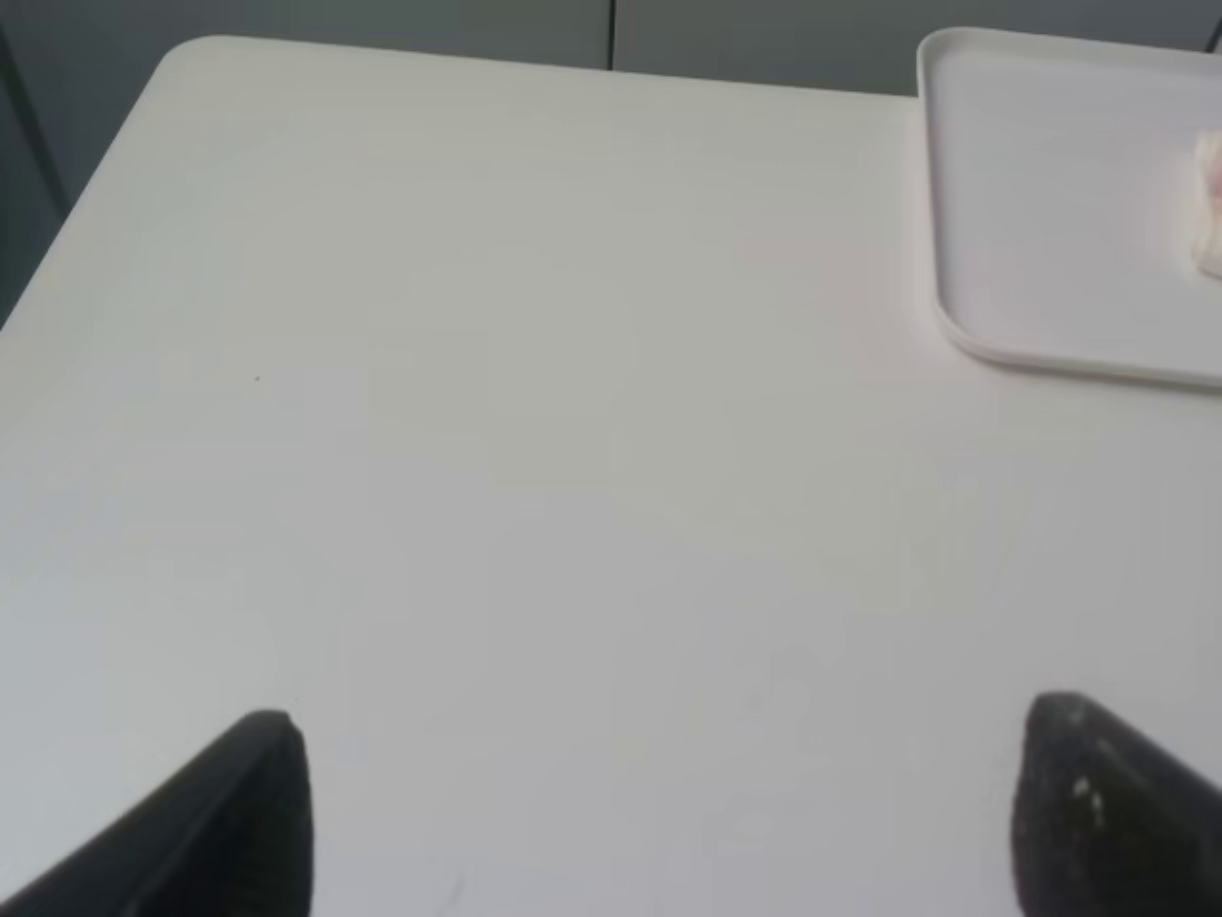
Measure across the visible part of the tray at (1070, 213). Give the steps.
Real size ≈ 14.3 cm
Edges: (930, 210), (1207, 210)
Apparent size = 1207 − 930 = 277 px
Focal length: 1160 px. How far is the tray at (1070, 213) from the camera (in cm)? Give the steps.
Depth = focal length × real size / apparent size = 1160 × 14.3 / 277 = 59.9 cm
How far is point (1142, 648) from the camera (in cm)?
43.5
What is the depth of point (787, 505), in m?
0.466
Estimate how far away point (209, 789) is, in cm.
9.1
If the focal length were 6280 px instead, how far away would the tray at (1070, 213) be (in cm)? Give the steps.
Depth = focal length × real size / apparent size = 6280 × 14.3 / 277 = 324.2 cm
